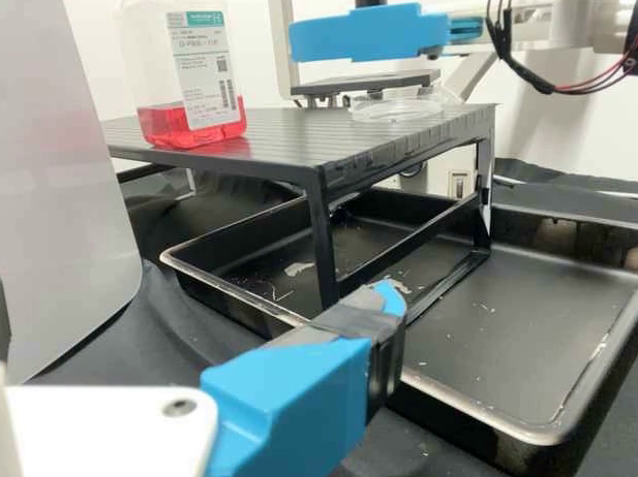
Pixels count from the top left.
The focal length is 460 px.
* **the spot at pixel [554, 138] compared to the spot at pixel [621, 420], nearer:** The spot at pixel [621, 420].
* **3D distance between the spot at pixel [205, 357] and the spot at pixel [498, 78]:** 0.639 m.
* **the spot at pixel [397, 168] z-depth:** 0.319 m.
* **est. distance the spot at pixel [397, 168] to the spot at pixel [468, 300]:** 0.144 m.
